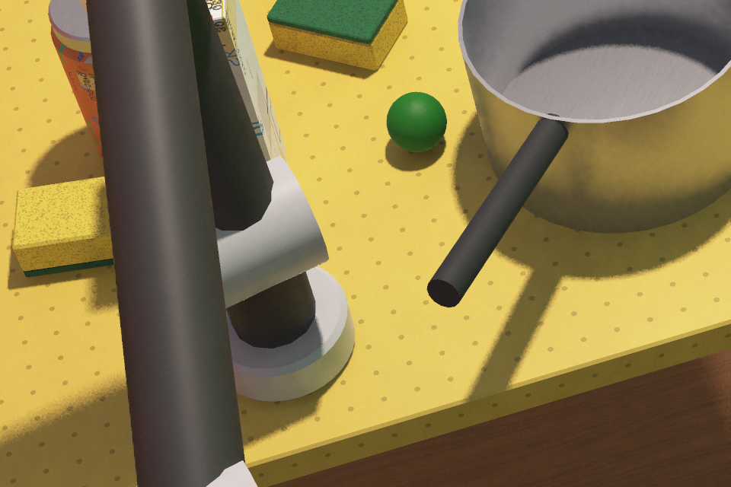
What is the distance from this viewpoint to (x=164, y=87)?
4.189 ft

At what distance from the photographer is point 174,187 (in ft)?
4.103

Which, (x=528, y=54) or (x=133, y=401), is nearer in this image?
(x=133, y=401)

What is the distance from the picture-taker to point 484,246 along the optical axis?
142.1 cm

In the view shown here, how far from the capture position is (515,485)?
8.427 ft

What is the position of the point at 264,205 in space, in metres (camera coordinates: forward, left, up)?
(1.448, 0.063, 0.024)

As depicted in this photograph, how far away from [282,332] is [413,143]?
196 millimetres

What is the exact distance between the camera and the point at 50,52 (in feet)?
5.904

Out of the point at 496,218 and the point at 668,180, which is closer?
the point at 496,218

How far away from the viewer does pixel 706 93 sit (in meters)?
1.499

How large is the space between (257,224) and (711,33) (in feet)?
1.321

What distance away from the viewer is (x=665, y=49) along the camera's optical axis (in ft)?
5.501

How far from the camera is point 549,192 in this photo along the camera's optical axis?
1.571 metres

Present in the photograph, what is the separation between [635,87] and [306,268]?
12.57 inches

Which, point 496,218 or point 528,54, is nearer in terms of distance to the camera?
point 496,218

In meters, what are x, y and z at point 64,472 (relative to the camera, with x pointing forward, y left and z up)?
(1.538, 0.198, -0.151)

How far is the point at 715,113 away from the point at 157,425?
1.637 feet
